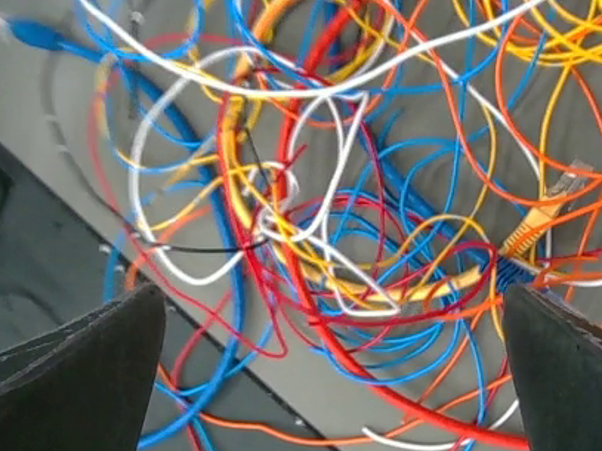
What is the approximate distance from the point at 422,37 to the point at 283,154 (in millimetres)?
83

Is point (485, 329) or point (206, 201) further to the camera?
point (206, 201)

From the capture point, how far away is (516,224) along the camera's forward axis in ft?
0.78

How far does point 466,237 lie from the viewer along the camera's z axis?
0.805 ft

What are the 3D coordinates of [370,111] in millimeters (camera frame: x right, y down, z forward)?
(32, -52, 263)

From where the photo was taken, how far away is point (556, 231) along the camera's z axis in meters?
0.23

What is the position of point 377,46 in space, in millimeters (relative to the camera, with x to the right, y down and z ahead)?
(34, -79, 254)

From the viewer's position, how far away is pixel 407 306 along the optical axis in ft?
0.86

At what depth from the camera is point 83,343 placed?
0.347ft

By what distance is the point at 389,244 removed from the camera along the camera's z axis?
10.23 inches

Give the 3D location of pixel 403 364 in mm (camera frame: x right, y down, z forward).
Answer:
(48, 64, 267)

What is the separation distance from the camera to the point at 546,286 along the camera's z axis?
228 millimetres

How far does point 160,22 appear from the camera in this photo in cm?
31.1

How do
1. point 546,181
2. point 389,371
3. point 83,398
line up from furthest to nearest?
point 389,371
point 546,181
point 83,398

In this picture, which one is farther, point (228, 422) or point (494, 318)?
point (228, 422)

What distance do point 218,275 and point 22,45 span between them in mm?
190

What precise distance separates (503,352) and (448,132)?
9.9cm

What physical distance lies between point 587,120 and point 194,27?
0.19 m

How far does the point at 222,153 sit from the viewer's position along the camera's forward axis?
10.97 inches

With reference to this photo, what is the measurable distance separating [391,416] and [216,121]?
0.555 feet

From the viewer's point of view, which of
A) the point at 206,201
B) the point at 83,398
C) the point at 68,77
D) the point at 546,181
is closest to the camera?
the point at 83,398

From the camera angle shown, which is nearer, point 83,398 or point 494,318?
point 83,398

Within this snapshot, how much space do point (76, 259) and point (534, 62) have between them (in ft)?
0.90
